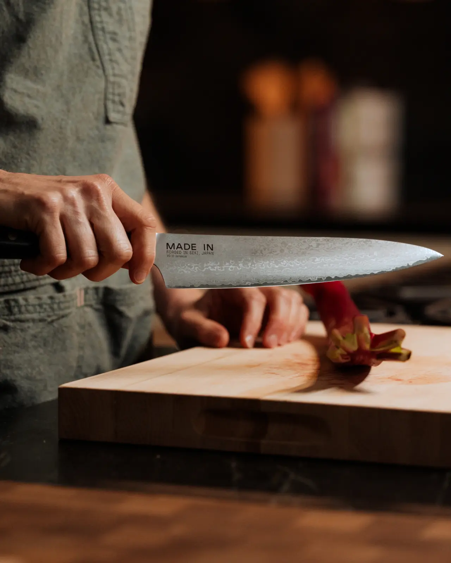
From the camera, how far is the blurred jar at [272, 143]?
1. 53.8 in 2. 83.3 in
2. 83.3 in
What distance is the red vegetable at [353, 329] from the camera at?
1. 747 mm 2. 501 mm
1. 747 mm
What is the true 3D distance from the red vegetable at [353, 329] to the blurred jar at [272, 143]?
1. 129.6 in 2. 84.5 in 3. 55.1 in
3. 55.1 in
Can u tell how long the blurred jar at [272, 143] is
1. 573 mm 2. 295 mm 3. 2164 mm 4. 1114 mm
2. 295 mm
